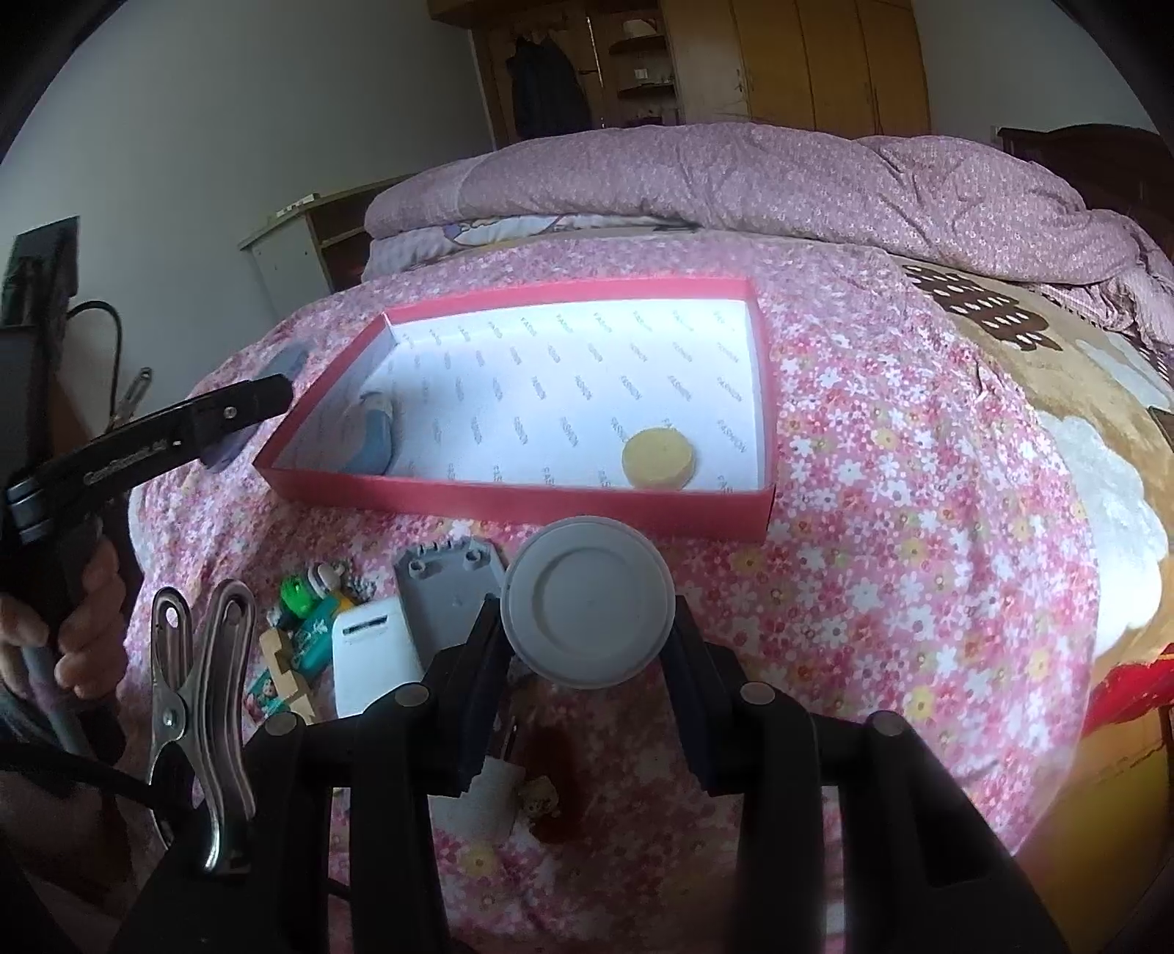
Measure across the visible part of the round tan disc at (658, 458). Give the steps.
True span ≈ 3.1 cm
Edge pixels: (622, 458), (694, 458)
Apparent span = 694 − 622 = 72 px
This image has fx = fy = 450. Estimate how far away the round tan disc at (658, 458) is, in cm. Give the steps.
Distance = focal length × true span ÷ apparent span = 450 × 3.1 ÷ 72 = 19.4 cm
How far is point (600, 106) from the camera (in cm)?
235.1
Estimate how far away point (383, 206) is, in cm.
80.2
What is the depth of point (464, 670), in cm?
8.7
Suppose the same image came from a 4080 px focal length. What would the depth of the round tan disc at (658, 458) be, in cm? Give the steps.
Distance = focal length × true span ÷ apparent span = 4080 × 3.1 ÷ 72 = 175.7 cm
